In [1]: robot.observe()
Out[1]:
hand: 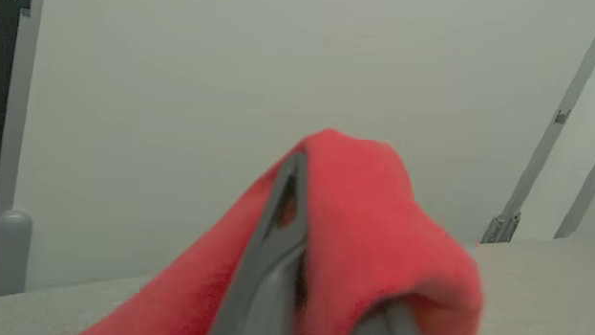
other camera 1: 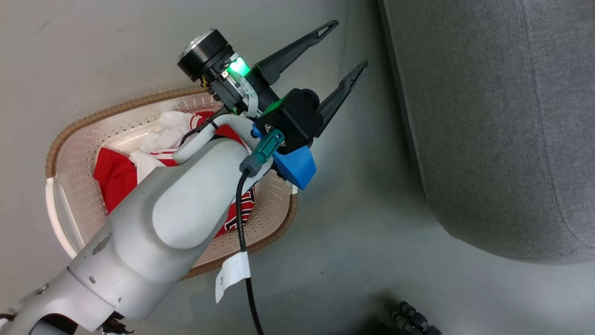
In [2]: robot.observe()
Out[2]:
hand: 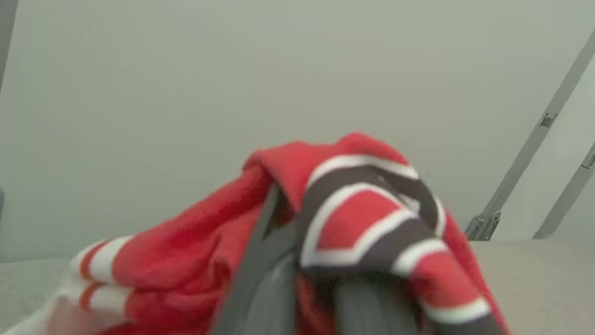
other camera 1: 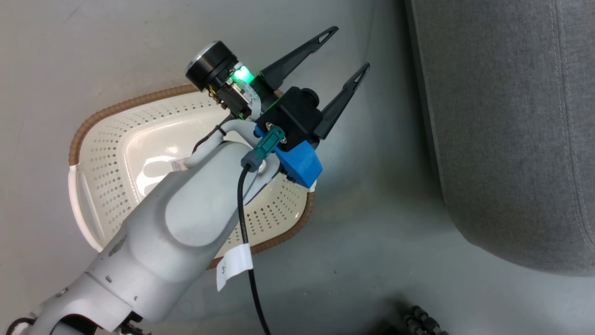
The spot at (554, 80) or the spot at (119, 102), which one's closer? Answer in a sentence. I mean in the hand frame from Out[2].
The closer one is the spot at (119, 102).
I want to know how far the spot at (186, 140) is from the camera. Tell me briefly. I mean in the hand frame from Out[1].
Close to 59.7 cm.
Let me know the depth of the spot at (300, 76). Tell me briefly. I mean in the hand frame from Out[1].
63.3 cm, roughly.
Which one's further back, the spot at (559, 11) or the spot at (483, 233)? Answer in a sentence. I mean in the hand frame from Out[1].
The more distant is the spot at (483, 233).
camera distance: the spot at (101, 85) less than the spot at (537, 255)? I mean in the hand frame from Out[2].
yes
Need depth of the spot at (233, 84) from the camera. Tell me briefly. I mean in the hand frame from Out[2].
Approximately 59.7 cm.
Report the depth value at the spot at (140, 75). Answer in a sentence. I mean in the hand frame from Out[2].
The camera is 53.3 cm from the spot at (140, 75).
